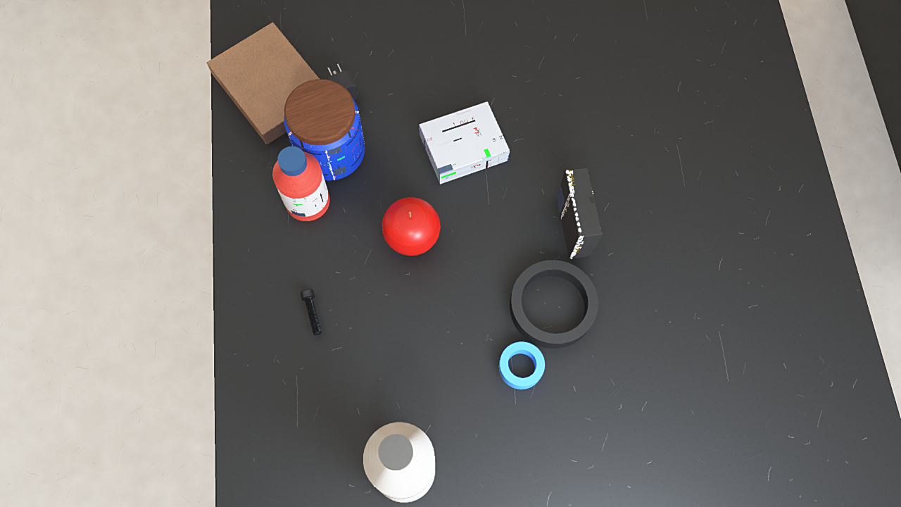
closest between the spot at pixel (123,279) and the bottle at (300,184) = bottle at (300,184)
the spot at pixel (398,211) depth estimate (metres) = 0.918
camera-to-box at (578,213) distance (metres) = 0.905
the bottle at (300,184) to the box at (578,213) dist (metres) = 0.310
